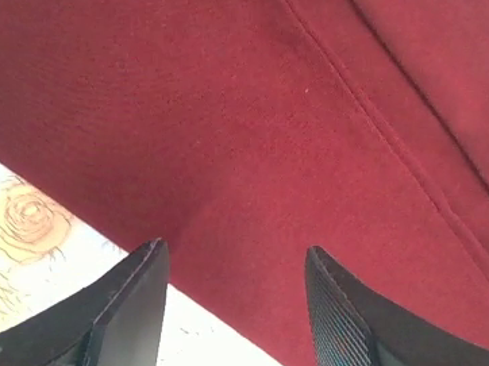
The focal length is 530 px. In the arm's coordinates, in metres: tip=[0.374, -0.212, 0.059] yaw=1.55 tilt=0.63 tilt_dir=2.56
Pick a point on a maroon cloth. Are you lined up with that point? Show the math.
Maroon cloth: at (404, 68)
Spot straight below the gripper: (189, 203)
Gap right in the image ≈ 0.084 m
Gap up in the image ≈ 0.043 m
Image right, in the arm's axes = (cos(yaw), sin(yaw)) = (cos(1.55), sin(1.55)) = (0.021, 1.000)
Image up, in the arm's axes = (-sin(yaw), cos(yaw)) = (-1.000, 0.021)
Move = gap right * image right + gap up * image up = 0.084 * (0.021, 1.000) + 0.043 * (-1.000, 0.021) = (-0.041, 0.085) m
New position = tip + move = (0.374, -0.212) + (-0.041, 0.085) = (0.333, -0.127) m
Distance to move = sqrt((-0.041)^2 + 0.085^2) = 0.094 m
Lined up (within 0.02 m)? 0.094 >= 0.02, so no
